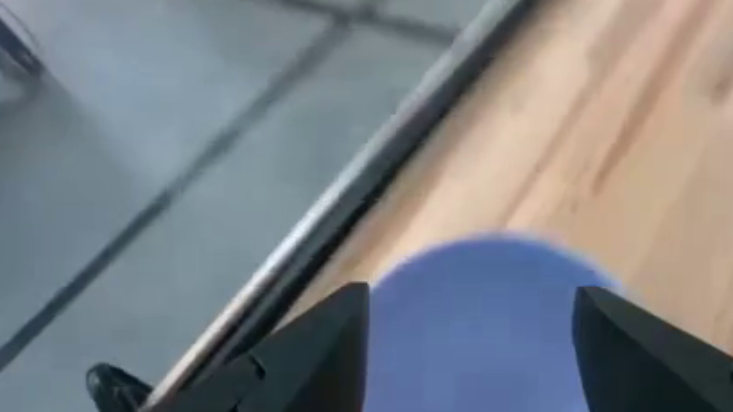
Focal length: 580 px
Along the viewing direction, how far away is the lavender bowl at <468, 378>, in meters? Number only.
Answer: 0.311
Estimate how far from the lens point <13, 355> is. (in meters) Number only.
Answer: 1.726
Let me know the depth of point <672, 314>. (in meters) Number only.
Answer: 0.314
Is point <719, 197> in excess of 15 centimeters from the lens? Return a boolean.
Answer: True
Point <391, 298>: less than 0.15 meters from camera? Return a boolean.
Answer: False
